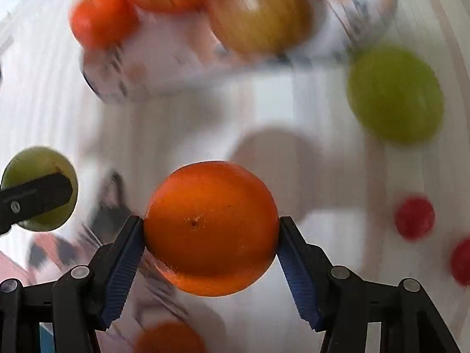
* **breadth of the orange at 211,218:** 5.3 cm
